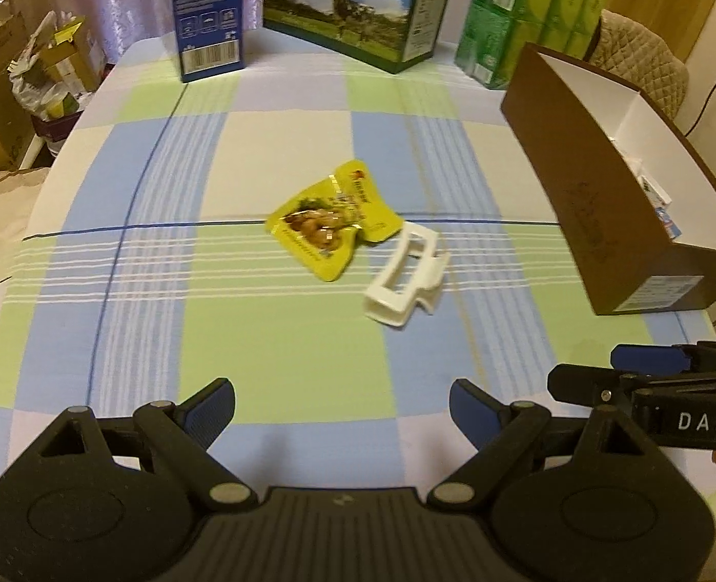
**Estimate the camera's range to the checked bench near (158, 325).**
Looks like 0.255 m.

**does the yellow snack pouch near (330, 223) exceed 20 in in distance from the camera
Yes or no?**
no

